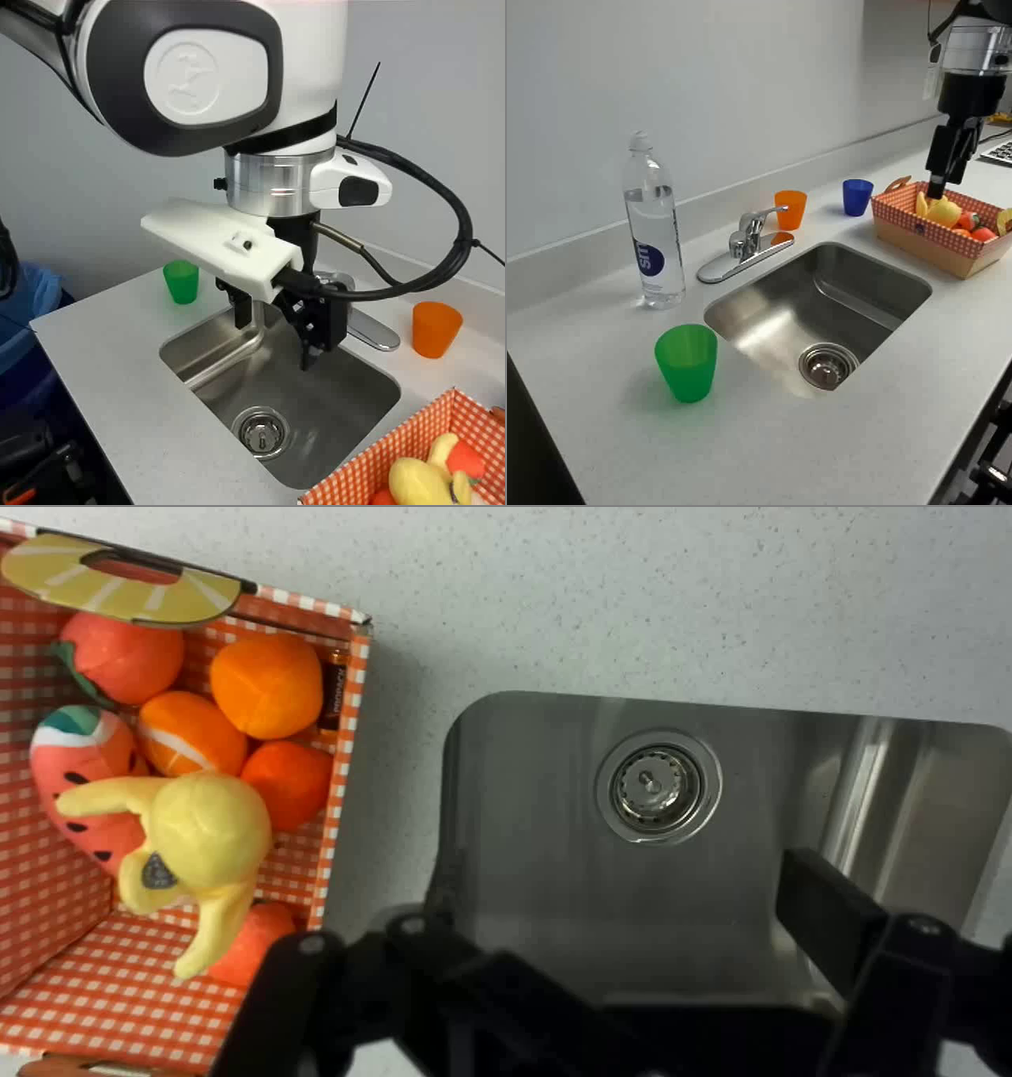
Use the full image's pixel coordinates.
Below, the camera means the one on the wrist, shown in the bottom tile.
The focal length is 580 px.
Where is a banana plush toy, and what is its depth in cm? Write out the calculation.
Location: (209, 831)
Edges: (118, 894), (260, 795)
Size in pixels = √((260 - 118)² + (894 - 795)²) = 173 px
Physical size ≈ 7.5 cm
Depth = focal length · physical size / size in pixels = 580 · 7.5 / 173 = 25.1 cm
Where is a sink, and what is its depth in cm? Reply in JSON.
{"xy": [553, 856], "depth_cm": 53.7}
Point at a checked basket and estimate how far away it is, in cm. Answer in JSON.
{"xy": [331, 823], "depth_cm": 26.7}
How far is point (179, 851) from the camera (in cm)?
24.2
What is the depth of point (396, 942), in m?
0.111
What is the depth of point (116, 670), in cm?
28.0
